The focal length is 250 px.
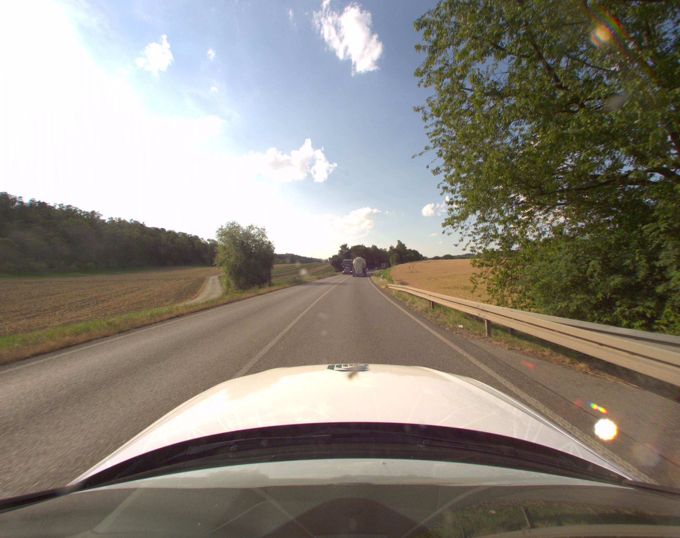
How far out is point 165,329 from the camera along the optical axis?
22.1ft

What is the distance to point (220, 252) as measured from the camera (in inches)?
1208

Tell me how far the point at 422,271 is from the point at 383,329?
2961 inches

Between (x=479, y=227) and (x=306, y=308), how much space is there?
28.6 feet

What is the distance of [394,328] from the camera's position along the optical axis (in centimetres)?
656

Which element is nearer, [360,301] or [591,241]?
[591,241]

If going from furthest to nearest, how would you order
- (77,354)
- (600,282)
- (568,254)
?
(568,254) > (600,282) > (77,354)

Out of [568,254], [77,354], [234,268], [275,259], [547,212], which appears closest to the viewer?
[77,354]

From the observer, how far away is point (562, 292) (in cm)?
679

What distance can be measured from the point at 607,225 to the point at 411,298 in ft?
24.0

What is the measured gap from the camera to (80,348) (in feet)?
16.8

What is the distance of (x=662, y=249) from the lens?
4940mm

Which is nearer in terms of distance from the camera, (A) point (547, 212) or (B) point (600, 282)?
(B) point (600, 282)

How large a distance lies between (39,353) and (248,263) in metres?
25.4

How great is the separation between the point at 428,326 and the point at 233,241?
2710cm

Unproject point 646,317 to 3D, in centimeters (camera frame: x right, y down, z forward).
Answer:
(664, 109, 560)

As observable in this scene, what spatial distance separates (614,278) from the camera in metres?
5.26

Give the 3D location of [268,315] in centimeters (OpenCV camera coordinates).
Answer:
(-260, 160, 867)

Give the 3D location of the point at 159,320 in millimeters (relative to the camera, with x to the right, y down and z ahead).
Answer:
(-5799, 1630, 7946)

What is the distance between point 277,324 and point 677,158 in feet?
27.0

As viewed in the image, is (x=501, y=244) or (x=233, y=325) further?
(x=501, y=244)

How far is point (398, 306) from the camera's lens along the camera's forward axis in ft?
34.8

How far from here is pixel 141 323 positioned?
7346mm
